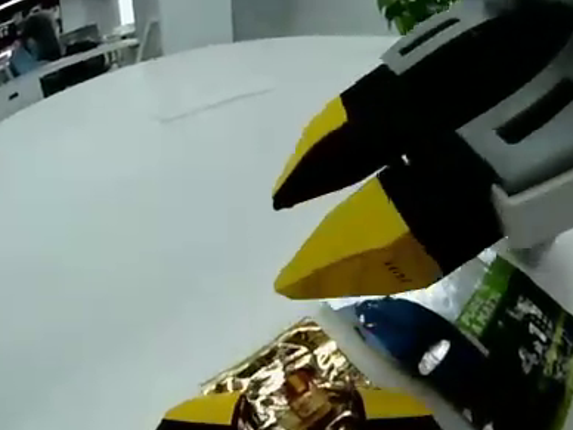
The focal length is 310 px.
What distance is there between pixel 420,413 and pixel 396,346? In inches, please. -> 2.4 inches
what depth is pixel 87,15 at
In inches, please. -> 131.7 inches
Give me the range from the camera to pixel 396,346. In inches, please. -> 5.3 inches
Roughly how far is pixel 237,19 from pixel 154,15 in the actual scene? In inches, please. -> 49.1 inches
